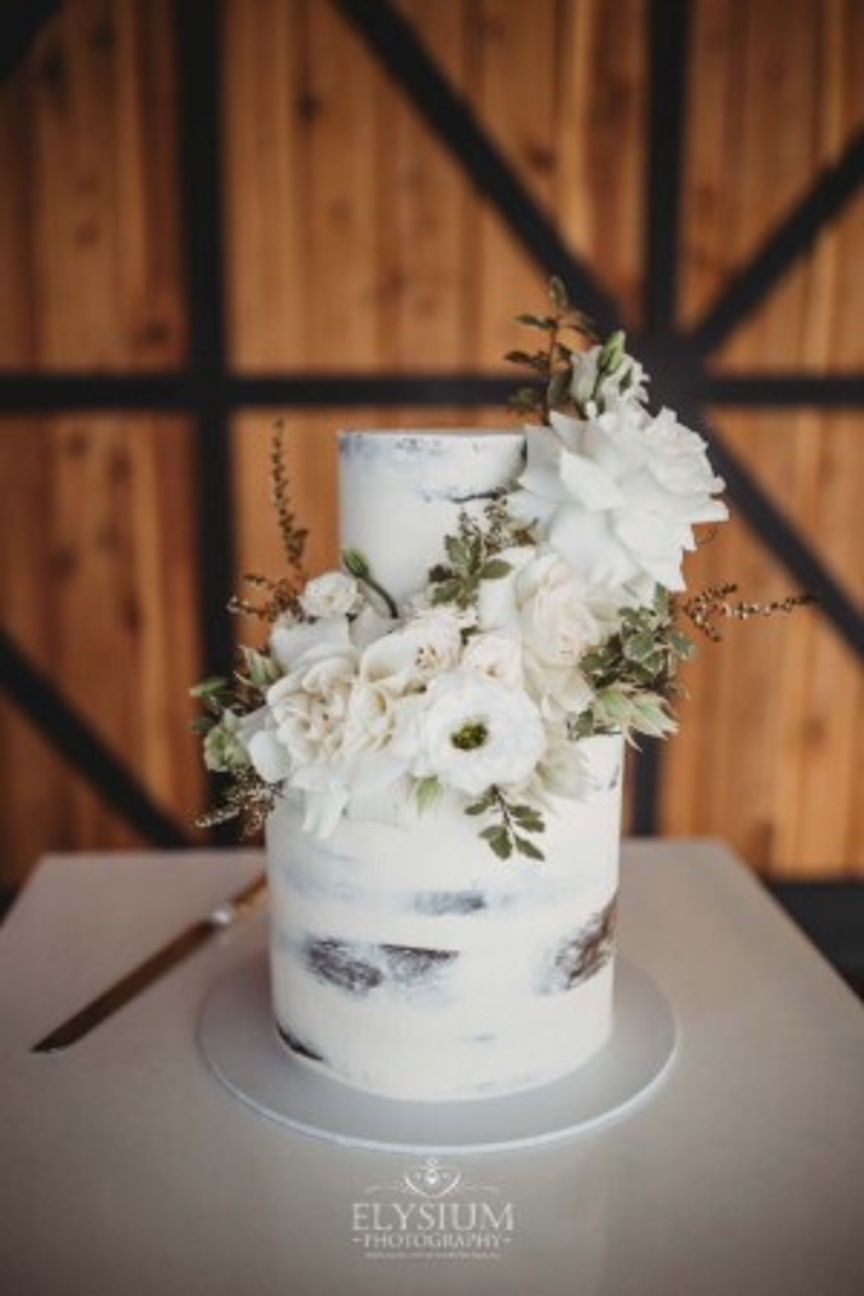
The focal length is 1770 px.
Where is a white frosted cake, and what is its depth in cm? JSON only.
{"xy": [430, 888], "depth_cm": 96.4}
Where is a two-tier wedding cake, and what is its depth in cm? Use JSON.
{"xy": [468, 727], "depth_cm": 90.9}
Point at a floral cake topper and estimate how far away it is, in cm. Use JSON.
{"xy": [488, 626], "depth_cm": 93.8}
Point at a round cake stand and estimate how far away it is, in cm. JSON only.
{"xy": [433, 1124], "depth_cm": 98.4}
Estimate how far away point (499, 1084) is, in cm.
100.5
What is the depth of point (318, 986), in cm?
100.4
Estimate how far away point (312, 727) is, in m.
0.931
